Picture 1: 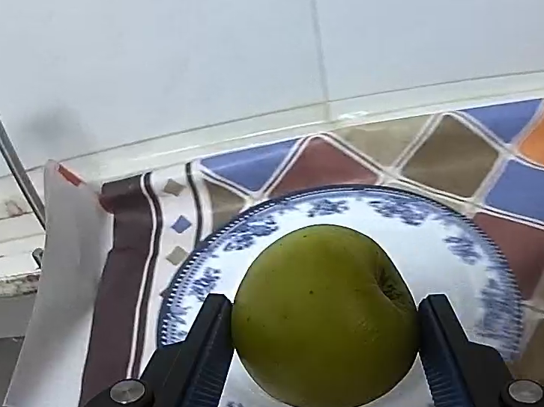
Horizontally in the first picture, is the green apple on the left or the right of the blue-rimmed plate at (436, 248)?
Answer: left
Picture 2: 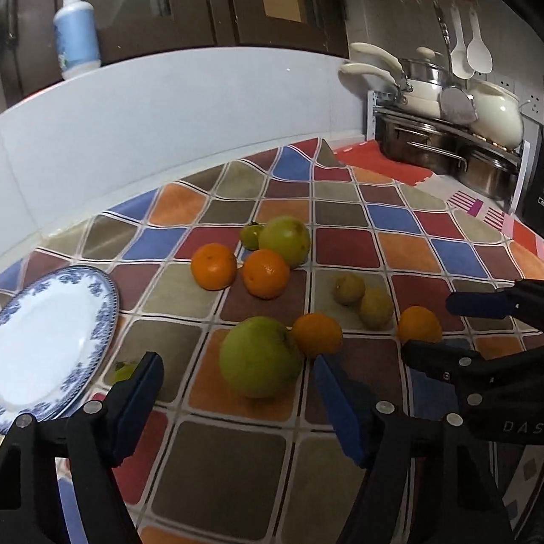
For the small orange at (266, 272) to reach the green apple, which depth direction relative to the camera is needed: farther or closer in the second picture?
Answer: closer
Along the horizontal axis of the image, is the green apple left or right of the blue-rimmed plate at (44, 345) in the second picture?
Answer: right
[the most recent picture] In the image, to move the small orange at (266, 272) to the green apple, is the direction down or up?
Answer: down
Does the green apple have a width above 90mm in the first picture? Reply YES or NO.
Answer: NO
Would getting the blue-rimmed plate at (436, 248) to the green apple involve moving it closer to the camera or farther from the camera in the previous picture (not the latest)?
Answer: closer
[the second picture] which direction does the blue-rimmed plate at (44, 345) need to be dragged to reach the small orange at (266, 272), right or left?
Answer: right
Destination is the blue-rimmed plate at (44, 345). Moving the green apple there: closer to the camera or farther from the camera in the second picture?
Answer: farther
